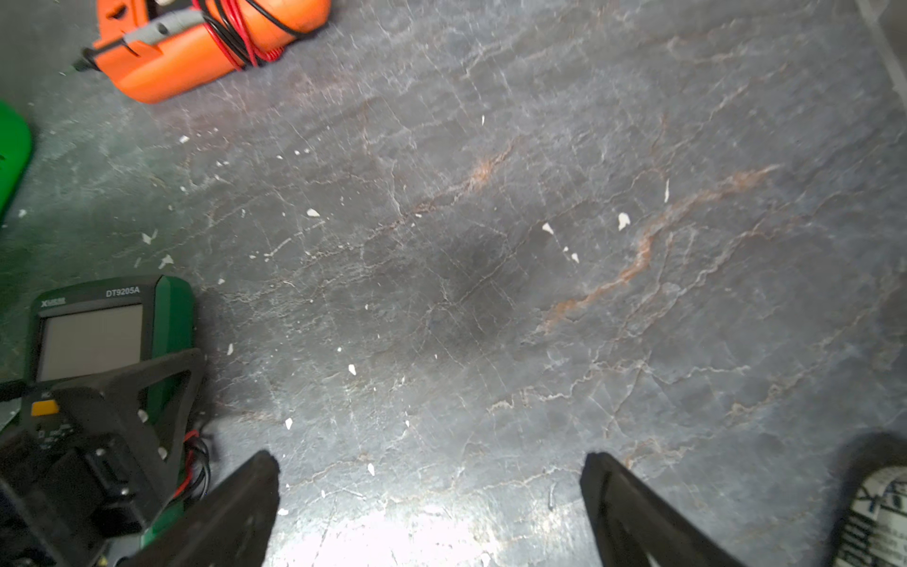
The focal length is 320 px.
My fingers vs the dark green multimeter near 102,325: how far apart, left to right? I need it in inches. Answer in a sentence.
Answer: Seen from the wrist camera, the dark green multimeter near 102,325 is offset from the fingertips by 7.6 inches to the left.
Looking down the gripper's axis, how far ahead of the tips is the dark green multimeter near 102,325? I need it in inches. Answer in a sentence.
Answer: The remaining forward travel before the fingers are even with the dark green multimeter near 102,325 is 3.5 inches.
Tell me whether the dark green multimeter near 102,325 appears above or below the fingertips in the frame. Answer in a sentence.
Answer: The dark green multimeter near 102,325 appears above the fingertips in the frame.
